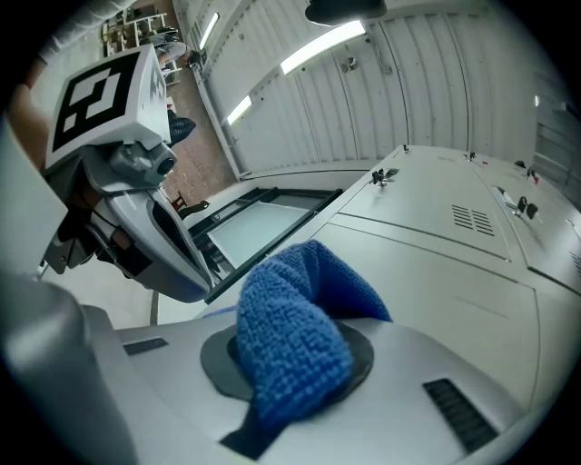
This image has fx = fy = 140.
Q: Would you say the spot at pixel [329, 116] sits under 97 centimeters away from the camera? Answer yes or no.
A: No
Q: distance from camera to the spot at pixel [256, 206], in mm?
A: I'd estimate 3102 millimeters.
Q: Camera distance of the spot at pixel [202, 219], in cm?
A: 330 centimeters or so.
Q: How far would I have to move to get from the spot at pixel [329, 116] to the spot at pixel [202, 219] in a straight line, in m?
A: It comes to 3.66 meters.
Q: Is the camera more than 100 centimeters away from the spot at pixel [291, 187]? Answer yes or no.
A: Yes
